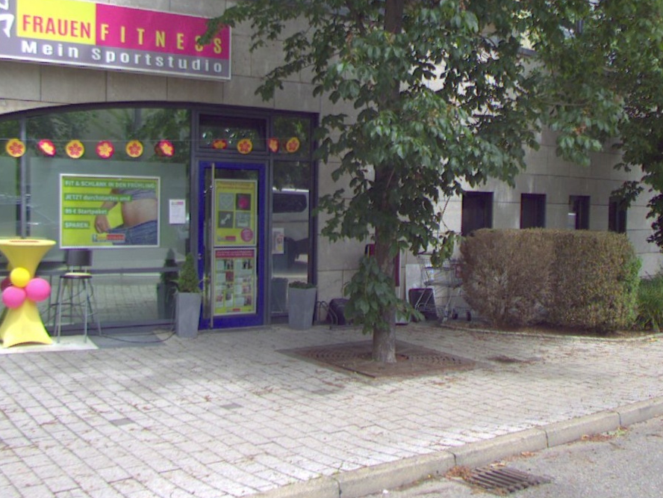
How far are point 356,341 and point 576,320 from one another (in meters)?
3.39

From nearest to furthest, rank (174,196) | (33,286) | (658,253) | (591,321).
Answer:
(33,286)
(174,196)
(591,321)
(658,253)

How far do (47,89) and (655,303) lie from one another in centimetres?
913

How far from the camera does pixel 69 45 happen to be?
337 inches

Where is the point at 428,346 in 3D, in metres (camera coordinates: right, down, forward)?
(1.18, 1.14, 9.06)

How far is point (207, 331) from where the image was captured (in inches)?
376

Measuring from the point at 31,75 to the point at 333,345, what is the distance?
4.66 metres

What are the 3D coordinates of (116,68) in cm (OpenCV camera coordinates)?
(-261, -211, 896)

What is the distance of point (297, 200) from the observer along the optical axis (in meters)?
10.5

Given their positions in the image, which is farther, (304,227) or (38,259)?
(304,227)

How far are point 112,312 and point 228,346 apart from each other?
9.80 ft

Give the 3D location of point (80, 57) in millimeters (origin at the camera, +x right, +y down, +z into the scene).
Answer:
(-2926, -2143, 8581)

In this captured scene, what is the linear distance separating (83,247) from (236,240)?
6.59 ft

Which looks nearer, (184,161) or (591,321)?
(184,161)

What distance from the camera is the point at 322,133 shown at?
8.67 metres

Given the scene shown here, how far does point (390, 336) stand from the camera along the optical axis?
8.37 metres

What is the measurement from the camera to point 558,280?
1051 centimetres

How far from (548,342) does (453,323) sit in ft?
4.84

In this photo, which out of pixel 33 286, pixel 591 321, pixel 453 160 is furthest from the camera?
pixel 591 321

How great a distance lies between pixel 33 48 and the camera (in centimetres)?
836

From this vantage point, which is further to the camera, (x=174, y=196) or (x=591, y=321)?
(x=591, y=321)

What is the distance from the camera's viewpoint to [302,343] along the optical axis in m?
8.95

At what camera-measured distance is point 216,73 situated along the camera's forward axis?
30.6 ft
